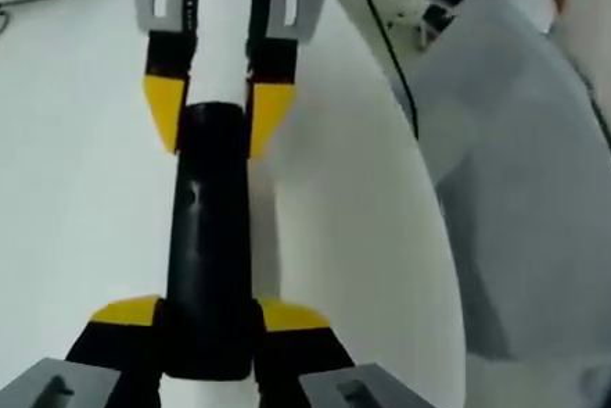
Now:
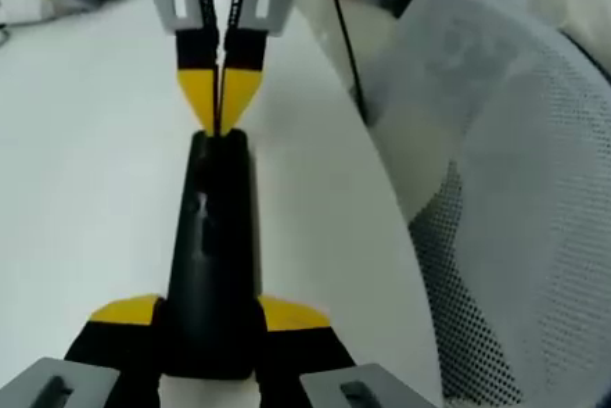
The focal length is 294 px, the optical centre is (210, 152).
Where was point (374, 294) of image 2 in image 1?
[422, 296]
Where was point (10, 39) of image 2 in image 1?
[9, 24]
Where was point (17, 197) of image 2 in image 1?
[104, 243]
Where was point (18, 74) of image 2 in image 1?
[39, 72]
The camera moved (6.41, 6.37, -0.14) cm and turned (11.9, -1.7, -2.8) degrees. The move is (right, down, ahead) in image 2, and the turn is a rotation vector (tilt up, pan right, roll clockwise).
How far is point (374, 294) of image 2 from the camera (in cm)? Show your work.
Match in image 1: (422, 296)
Lens distortion: too large to triangulate
Depth ≈ 12.1 cm
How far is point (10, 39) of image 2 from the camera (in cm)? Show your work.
Match in image 1: (9, 24)
Lens distortion: too large to triangulate
Depth ≈ 46.5 cm
